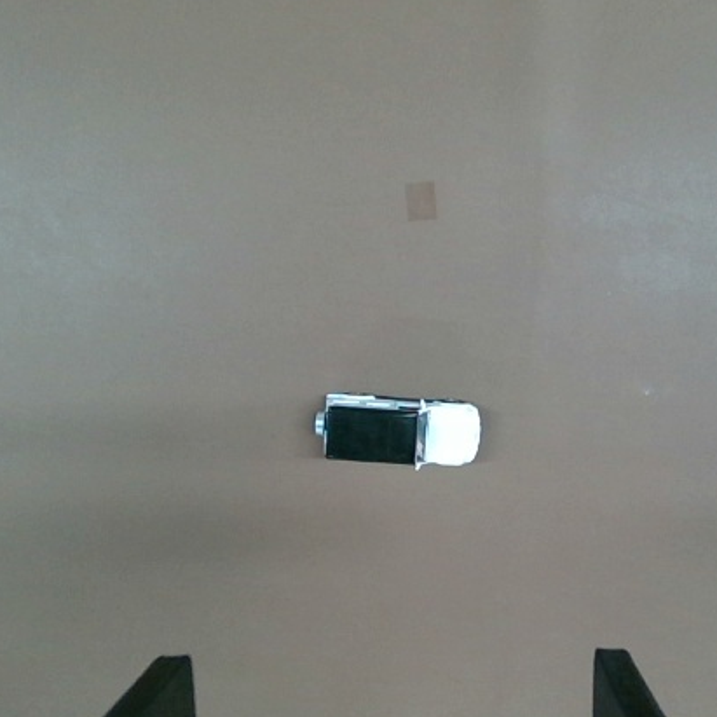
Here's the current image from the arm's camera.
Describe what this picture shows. A small white toy car with a black top sits on a plain tan surface, with two dark gripper fingertips visible at the bottom edge.
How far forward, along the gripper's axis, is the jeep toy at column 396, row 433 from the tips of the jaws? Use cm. 36.1 cm
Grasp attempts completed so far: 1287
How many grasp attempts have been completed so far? 1287 attempts
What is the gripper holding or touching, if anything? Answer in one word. nothing
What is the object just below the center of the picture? a toy vehicle
